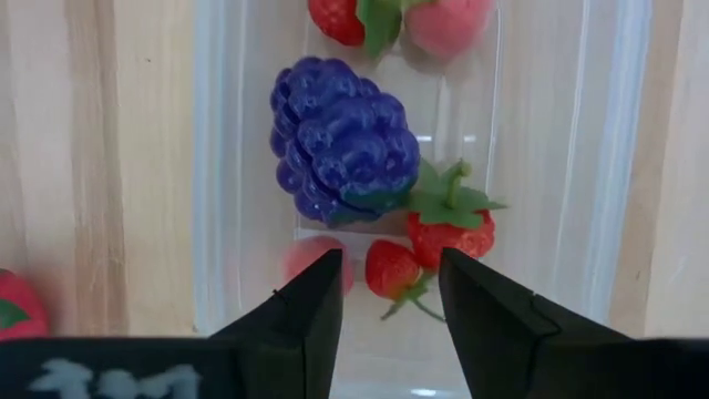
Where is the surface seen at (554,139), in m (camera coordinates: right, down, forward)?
(0.084, -0.026, 0.152)

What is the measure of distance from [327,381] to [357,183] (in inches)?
2.12

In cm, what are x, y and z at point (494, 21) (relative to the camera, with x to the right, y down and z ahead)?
(5.7, -7.4, 14.7)

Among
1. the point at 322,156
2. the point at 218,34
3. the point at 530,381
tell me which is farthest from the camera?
the point at 218,34

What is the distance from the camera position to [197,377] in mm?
36

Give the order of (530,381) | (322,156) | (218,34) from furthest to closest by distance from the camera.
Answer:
1. (218,34)
2. (322,156)
3. (530,381)

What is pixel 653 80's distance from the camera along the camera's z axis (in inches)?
5.81

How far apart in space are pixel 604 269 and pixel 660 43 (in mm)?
97

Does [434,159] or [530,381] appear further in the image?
[434,159]

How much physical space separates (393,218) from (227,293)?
8.3 cm

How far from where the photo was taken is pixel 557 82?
149mm

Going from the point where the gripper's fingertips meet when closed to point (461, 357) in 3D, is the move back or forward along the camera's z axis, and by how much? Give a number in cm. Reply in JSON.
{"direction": "back", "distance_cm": 1.9}

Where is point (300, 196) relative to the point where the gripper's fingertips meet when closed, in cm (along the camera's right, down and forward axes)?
(-2.8, -2.0, 0.6)

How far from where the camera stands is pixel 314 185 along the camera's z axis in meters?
0.108

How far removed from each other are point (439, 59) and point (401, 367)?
0.452 feet

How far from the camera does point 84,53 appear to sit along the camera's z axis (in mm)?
154

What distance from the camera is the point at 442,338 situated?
0.163 meters

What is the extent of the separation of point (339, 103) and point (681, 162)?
5.89 inches

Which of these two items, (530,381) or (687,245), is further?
(687,245)

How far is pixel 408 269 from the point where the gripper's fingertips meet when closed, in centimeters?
2.8

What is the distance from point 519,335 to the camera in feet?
0.206

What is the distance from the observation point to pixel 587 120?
0.150 metres

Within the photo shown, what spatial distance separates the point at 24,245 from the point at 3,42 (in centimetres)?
9.0

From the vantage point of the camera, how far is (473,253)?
12.6 cm

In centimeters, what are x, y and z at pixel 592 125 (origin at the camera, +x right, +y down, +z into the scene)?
(10.0, -3.2, 15.0)

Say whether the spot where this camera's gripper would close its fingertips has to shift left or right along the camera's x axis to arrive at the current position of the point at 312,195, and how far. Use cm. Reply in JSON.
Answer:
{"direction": "left", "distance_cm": 2.4}
